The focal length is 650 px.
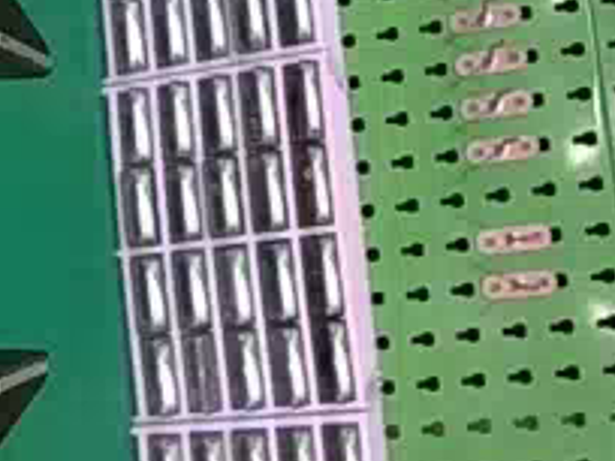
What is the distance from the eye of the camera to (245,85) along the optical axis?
60.9cm

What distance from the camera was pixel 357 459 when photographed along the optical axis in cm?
58.9

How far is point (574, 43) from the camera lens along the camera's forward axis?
2.291 feet

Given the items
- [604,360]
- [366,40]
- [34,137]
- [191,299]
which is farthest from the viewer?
[366,40]

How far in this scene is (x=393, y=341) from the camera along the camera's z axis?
73.0 cm

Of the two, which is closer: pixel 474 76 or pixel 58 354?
pixel 58 354

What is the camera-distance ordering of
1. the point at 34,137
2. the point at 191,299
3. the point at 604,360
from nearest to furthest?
the point at 34,137, the point at 191,299, the point at 604,360

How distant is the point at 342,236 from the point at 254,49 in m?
0.193

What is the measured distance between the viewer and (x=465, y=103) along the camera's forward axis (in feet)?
2.358

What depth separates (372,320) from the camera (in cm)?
73.4

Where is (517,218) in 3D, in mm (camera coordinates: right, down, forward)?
(229, -14, 706)

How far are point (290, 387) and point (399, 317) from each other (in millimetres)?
182

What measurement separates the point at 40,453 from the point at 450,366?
418 mm

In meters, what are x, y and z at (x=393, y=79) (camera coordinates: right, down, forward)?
(0.099, -0.175, 0.746)

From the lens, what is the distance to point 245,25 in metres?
0.615

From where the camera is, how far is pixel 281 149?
23.70 inches

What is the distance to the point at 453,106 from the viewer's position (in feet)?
2.367

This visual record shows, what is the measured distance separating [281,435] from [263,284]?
138mm

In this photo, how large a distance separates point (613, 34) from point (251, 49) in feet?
1.296

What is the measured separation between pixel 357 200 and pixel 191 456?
1.025 ft

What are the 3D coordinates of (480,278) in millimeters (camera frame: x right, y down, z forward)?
(190, 53, 712)

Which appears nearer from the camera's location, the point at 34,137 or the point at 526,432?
the point at 34,137

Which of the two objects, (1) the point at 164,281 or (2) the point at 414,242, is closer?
(1) the point at 164,281
